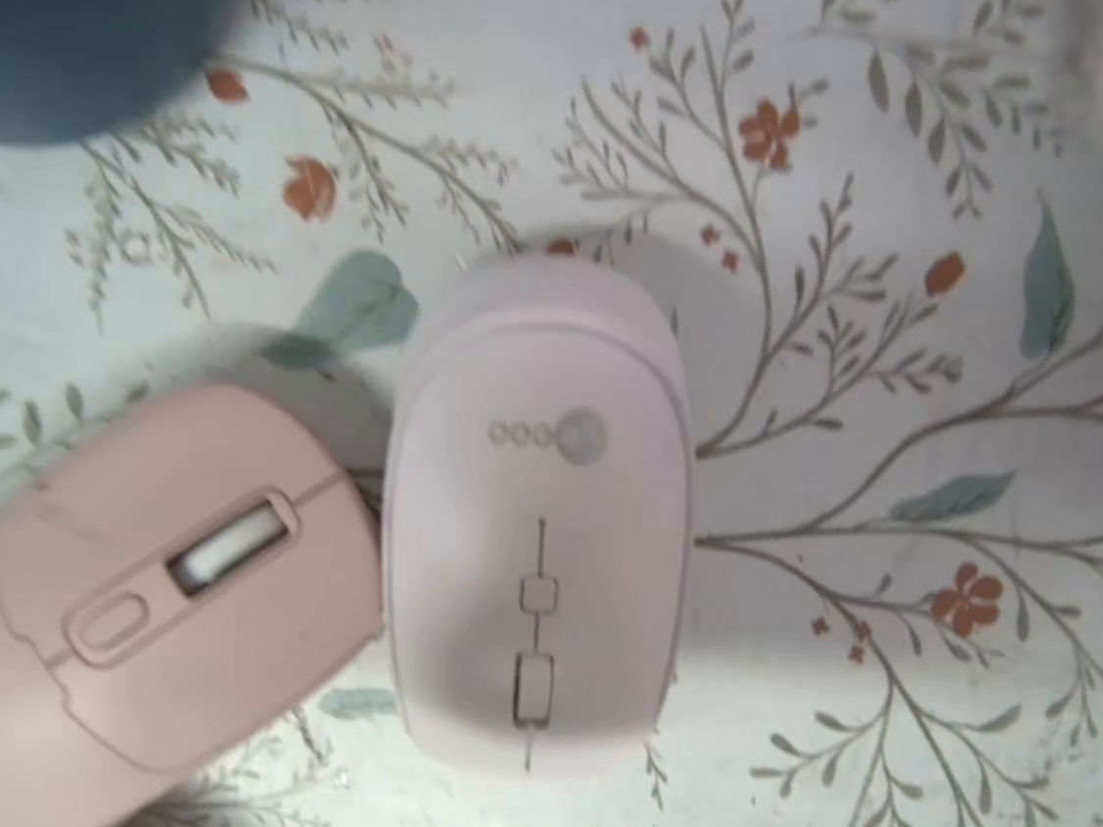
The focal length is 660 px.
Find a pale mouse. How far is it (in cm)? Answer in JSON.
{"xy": [537, 514], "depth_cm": 11.7}
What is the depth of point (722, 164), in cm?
14.2
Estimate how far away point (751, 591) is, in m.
0.15
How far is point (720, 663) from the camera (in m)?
0.15
